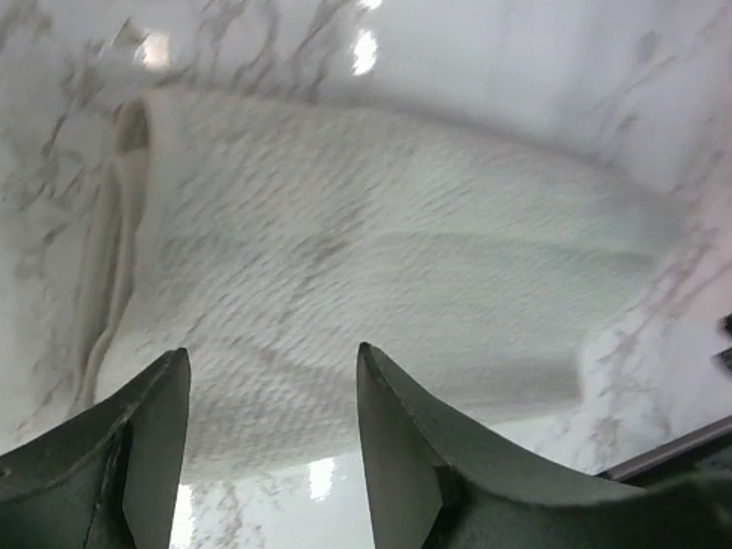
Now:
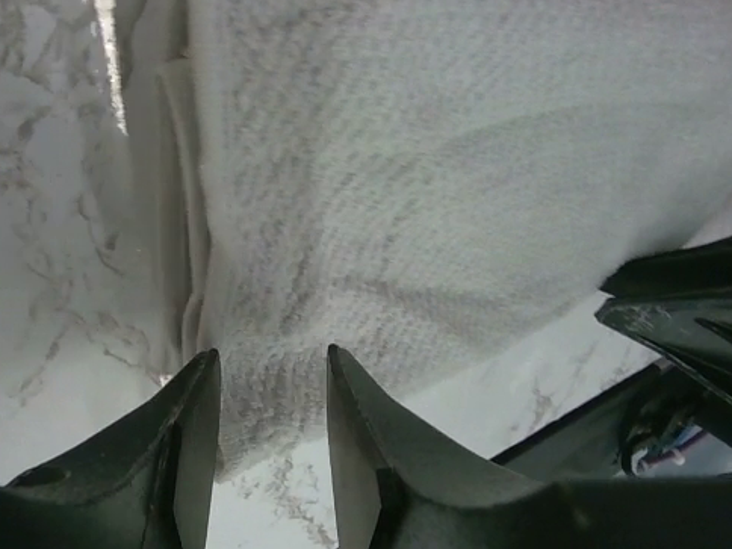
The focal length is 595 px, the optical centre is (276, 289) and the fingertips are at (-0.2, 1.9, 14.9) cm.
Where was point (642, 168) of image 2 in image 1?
[528, 299]
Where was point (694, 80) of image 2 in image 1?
[566, 227]
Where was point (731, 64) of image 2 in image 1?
[594, 219]
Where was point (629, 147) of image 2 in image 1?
[517, 277]
